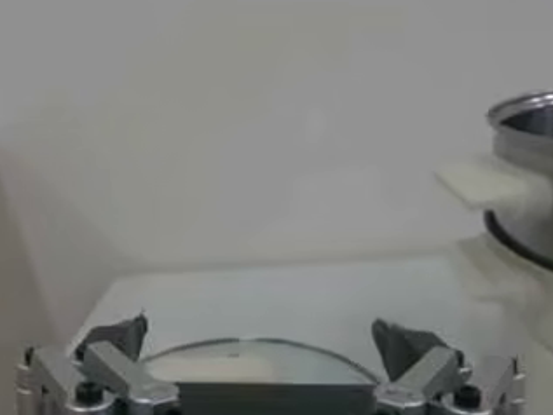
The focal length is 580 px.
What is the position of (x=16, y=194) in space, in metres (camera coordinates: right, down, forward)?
(-0.343, -0.017, 0.735)

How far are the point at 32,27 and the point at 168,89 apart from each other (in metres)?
0.185

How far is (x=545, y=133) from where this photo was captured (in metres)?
0.449

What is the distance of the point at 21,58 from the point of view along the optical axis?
69.0cm

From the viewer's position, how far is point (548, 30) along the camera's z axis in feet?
2.127

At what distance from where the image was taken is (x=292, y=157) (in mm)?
699

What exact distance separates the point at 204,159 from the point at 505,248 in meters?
0.424

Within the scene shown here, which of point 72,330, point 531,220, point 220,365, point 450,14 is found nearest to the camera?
point 531,220

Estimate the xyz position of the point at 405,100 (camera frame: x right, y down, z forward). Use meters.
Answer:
(0.148, -0.124, 0.675)

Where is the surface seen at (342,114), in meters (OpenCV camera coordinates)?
(0.076, -0.110, 0.683)

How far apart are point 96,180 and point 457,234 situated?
1.482 feet

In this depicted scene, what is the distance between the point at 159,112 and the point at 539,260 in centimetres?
48.8

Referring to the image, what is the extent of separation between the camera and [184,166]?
710 millimetres

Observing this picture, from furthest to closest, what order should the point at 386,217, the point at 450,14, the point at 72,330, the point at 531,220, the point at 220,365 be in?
the point at 72,330
the point at 386,217
the point at 450,14
the point at 220,365
the point at 531,220

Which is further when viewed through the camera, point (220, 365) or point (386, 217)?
point (386, 217)

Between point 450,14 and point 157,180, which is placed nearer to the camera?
point 450,14

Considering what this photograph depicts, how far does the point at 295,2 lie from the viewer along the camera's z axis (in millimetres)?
655

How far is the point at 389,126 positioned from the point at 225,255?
0.838ft

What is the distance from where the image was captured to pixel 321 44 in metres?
0.664

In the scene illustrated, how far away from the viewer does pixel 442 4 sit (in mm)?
647

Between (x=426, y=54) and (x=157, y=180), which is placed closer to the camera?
(x=426, y=54)

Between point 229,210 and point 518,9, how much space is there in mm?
400

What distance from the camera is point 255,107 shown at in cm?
68.6
